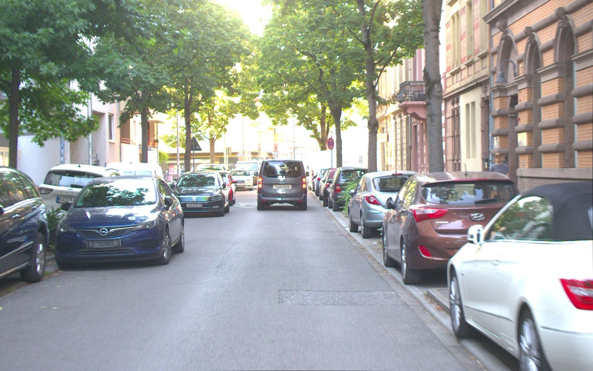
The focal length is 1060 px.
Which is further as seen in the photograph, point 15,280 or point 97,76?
point 97,76

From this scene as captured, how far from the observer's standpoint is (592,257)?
6.13 metres

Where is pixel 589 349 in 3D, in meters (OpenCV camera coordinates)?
(1.61, 0.91, 5.80)

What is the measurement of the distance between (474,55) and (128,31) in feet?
67.8

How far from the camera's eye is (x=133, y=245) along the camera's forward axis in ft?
54.1

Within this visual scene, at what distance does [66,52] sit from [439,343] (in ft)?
33.7

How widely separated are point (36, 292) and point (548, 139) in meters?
17.3

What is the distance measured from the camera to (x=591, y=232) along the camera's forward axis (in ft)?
20.9

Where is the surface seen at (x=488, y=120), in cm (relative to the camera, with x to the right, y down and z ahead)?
(644, -201, 3507)

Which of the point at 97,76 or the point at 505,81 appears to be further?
the point at 505,81

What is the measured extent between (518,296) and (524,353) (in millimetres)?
410

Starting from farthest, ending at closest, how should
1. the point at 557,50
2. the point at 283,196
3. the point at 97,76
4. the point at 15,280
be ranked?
the point at 283,196
the point at 557,50
the point at 97,76
the point at 15,280

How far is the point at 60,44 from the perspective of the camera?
1743 centimetres

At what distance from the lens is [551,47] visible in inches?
1024

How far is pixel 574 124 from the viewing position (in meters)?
24.6

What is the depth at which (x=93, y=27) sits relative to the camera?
19.7 m

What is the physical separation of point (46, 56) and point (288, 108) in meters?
50.5

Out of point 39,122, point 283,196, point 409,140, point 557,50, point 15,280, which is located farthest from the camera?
point 409,140

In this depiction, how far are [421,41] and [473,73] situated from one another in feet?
19.6

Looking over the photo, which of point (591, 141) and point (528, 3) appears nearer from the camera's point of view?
point (591, 141)

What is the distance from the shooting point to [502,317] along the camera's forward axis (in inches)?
302

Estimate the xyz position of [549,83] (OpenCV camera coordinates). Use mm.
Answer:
(6703, -2563, 27764)

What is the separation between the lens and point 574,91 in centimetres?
2467
